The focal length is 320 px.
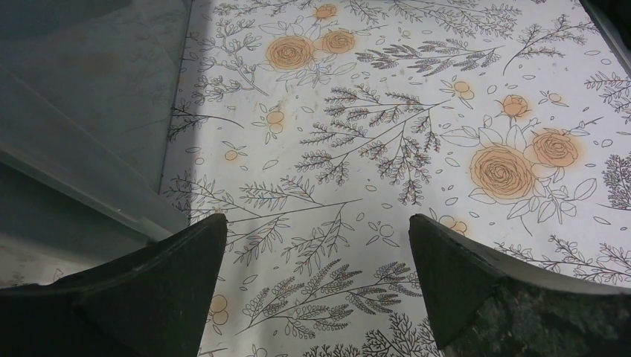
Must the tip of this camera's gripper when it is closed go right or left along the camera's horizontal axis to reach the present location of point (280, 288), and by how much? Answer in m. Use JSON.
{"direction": "left", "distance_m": 0.021}

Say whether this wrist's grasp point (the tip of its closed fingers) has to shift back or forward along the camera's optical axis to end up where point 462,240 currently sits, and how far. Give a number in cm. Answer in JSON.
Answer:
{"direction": "back", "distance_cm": 4.2}

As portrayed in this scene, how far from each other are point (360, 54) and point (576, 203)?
0.588ft

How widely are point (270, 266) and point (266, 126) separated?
100mm

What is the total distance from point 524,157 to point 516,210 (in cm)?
3.9

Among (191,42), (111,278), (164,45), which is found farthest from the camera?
(191,42)

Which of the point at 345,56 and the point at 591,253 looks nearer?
the point at 591,253

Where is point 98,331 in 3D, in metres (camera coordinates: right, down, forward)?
(-0.045, 0.031, 0.065)

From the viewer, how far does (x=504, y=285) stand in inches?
2.91

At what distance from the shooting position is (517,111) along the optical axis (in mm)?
224

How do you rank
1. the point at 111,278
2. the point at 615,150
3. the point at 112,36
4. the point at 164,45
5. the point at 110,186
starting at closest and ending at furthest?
1. the point at 111,278
2. the point at 110,186
3. the point at 112,36
4. the point at 615,150
5. the point at 164,45

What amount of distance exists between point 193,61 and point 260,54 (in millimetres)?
57

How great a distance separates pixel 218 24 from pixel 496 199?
26.4 centimetres

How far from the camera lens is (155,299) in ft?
0.286

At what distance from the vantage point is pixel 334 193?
206 millimetres

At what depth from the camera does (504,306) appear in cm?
7.4

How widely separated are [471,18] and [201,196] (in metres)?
0.257

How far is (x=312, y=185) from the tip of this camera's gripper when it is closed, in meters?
0.062

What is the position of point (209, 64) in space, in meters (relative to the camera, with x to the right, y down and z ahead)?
(-0.090, -0.097, 0.263)

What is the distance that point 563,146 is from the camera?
0.210 m

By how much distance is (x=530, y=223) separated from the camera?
0.190m

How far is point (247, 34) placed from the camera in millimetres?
275

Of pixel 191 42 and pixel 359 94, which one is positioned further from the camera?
pixel 191 42

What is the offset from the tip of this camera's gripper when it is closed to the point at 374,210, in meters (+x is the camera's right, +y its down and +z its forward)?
(0.035, -0.001, 0.050)

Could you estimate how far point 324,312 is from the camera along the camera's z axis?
6.94 inches

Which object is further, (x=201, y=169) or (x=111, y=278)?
(x=201, y=169)

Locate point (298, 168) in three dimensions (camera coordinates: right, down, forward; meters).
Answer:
(-0.014, -0.009, 0.215)
